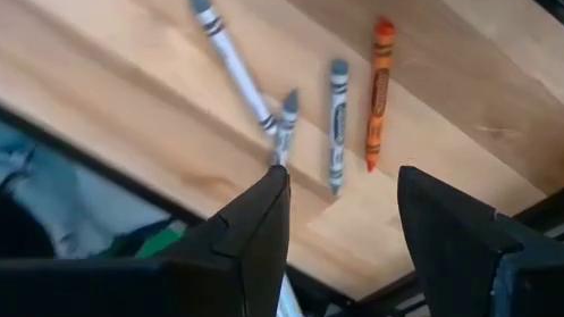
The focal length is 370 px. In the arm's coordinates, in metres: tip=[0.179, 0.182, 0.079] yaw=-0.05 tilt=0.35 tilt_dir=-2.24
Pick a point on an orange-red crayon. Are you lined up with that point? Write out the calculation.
Orange-red crayon: pixel (384, 32)
Going straight down, the gripper lands at: (374, 52)
Offset right in the image: about 0.003 m
Offset up in the image: about 0.010 m
Image right, in the arm's axes = (cos(yaw), sin(yaw)) = (cos(-0.05), sin(-0.05)) = (0.999, -0.050)
Image up, in the arm's axes = (-sin(yaw), cos(yaw)) = (0.050, 0.999)
Move = offset right * image right + offset up * image up = 0.003 * (0.999, -0.050) + 0.010 * (0.050, 0.999) = (0.003, 0.010) m
Goal = tip + move = (0.179, 0.182) + (0.003, 0.010) = (0.182, 0.192) m
Distance to move = sqrt(0.003^2 + 0.010^2) = 0.010 m
Lined up (within 0.02 m)? 0.010 < 0.02, so yes
